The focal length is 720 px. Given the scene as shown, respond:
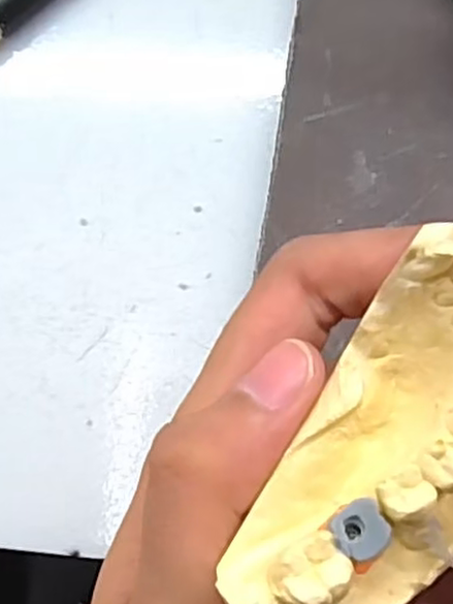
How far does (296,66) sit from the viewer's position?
0.18 meters

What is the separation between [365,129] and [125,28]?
0.07 m

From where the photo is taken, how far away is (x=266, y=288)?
0.429 feet

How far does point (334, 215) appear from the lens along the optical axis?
0.18 meters

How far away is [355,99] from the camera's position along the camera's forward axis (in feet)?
0.60

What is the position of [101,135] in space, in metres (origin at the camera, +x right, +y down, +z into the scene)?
(-0.033, -0.042, 0.191)

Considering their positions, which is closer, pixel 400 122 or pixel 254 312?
pixel 254 312

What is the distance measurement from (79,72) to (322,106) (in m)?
0.06

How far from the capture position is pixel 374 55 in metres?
0.18

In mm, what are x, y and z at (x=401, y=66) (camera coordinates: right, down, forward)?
(43, -57, 185)

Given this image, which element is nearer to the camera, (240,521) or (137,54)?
(240,521)

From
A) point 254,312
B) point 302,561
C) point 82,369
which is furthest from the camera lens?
point 82,369

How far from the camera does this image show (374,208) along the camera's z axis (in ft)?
0.59

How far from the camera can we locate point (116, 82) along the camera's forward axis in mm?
193

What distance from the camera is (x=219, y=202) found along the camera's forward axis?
18.5 centimetres

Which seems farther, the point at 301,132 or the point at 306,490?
the point at 301,132

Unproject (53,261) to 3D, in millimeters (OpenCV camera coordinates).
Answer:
(-45, -10, 185)

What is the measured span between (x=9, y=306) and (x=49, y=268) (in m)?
0.01

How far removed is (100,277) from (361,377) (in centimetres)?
9.1

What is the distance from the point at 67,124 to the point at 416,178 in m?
0.09

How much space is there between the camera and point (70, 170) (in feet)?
0.62

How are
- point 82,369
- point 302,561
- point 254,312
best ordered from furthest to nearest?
point 82,369 > point 254,312 > point 302,561

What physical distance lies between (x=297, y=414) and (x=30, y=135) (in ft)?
0.39
